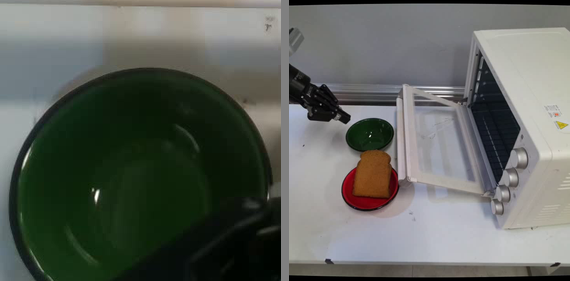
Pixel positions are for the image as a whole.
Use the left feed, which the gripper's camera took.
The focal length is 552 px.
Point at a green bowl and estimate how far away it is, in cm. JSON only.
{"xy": [138, 179], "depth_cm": 38.7}
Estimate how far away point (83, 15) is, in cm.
45.0
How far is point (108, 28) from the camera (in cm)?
44.5
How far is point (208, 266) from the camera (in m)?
0.115
